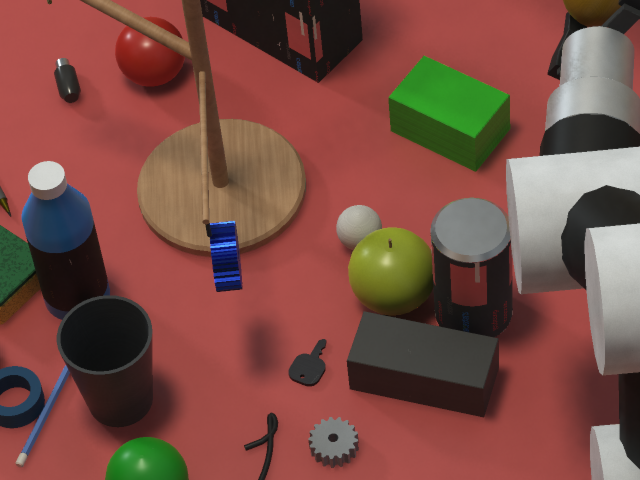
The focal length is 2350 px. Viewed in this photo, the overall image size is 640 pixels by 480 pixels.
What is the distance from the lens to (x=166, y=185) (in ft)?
6.865

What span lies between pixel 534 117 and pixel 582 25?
0.722 ft

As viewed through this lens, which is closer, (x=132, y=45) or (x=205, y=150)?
(x=205, y=150)

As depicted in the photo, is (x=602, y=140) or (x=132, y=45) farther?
(x=132, y=45)

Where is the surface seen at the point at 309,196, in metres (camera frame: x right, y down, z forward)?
(-0.009, -0.039, 2.092)

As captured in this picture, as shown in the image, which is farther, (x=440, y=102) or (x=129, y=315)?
(x=440, y=102)

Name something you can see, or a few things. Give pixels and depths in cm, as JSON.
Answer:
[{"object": "ball", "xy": [356, 225], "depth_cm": 202.2}]

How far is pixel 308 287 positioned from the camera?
203.1 centimetres

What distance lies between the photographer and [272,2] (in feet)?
6.977

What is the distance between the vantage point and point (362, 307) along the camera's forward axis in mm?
2015

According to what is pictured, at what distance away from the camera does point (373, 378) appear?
1.940 metres

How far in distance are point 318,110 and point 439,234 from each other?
290 millimetres

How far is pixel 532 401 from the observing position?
194.5cm

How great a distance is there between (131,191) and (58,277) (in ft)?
0.529

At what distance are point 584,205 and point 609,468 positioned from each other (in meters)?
0.190

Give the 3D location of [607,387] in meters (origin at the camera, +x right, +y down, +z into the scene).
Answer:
(0.238, 0.122, 1.948)

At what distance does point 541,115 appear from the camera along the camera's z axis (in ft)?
6.986

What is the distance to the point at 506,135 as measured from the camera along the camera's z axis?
2.118 meters
